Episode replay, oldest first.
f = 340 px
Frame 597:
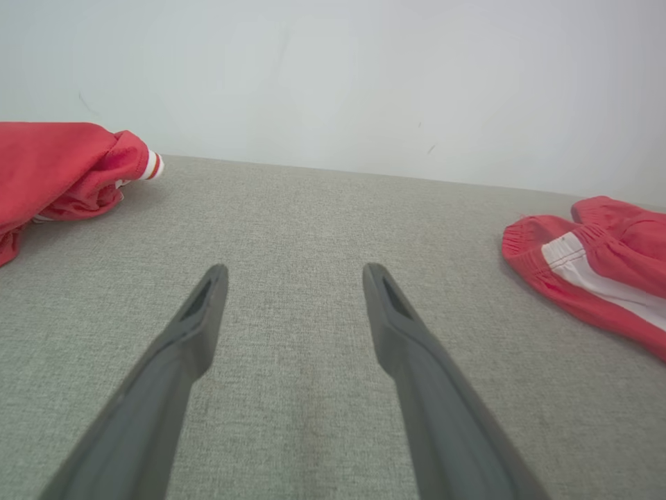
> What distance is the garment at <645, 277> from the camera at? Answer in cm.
22.6
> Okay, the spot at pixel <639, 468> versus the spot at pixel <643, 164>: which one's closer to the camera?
spot at pixel <639, 468>
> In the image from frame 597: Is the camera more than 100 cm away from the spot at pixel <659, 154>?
no
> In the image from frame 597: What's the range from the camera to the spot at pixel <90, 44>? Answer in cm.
46.9
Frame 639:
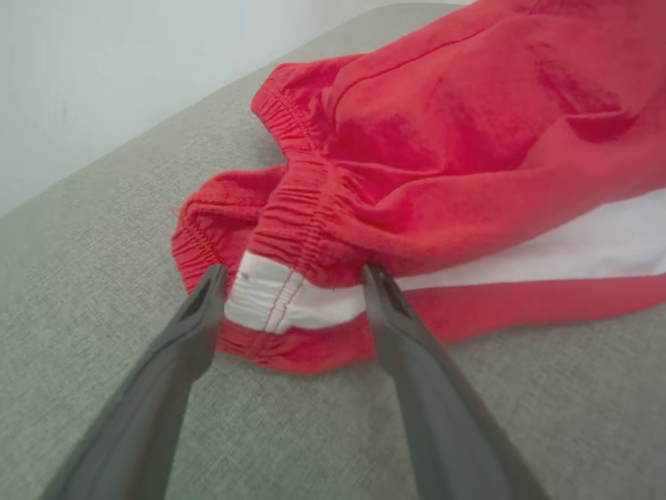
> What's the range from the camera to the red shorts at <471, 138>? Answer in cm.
15.0
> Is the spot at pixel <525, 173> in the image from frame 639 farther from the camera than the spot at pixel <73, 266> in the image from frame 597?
no
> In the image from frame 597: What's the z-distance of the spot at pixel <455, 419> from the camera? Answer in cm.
6.5
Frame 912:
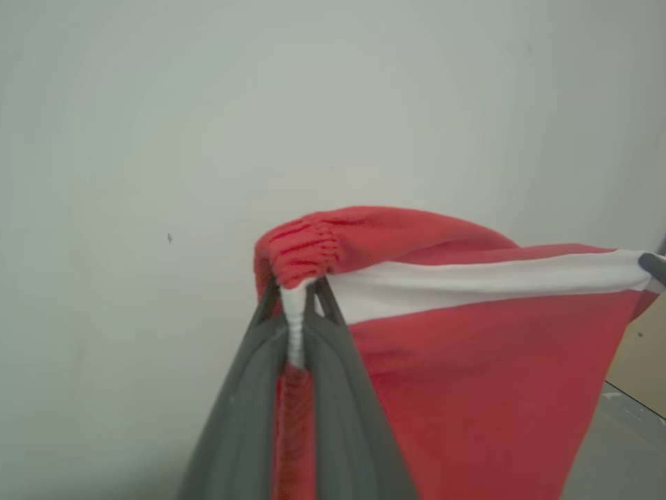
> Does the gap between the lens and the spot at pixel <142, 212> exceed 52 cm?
no
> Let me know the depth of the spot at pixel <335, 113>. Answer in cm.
38.7
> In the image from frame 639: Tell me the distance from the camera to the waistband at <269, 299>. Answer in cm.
10.8
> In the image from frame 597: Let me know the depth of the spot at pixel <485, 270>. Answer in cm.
28.5
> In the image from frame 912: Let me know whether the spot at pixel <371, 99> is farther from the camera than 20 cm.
yes
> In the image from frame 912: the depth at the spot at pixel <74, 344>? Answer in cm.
30.3
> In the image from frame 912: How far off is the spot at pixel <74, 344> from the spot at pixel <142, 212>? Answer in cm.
15.3
